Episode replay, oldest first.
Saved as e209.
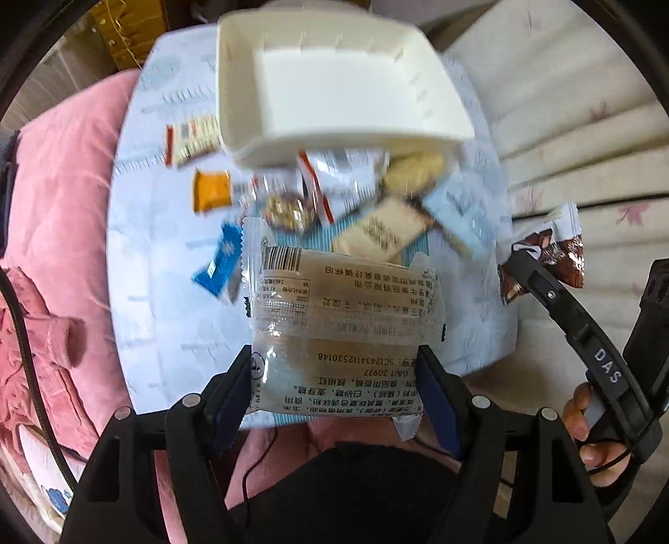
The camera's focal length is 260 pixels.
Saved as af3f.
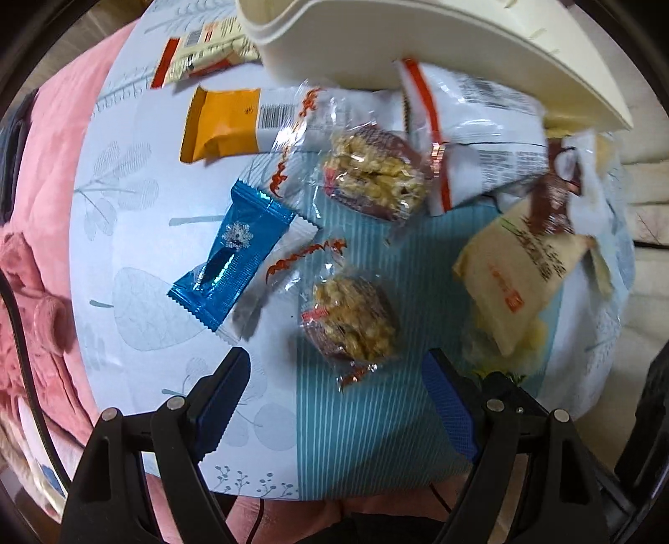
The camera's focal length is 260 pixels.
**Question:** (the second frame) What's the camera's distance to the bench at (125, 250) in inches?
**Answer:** approx. 5.3 in

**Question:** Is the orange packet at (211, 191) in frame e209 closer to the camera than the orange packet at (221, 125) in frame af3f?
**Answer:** no

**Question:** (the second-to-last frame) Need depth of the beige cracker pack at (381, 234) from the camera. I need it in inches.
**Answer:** approx. 11.1 in

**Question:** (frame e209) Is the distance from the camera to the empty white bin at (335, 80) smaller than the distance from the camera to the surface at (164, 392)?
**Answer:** no

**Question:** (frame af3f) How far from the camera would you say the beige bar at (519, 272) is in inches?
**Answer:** approx. 4.4 in

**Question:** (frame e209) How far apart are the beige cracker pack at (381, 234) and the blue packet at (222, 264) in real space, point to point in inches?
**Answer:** approx. 7.0 in

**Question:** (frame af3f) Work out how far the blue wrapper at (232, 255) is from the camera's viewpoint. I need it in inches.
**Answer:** approx. 4.8 in

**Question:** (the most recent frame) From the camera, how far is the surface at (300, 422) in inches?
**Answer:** approx. 6.3 in

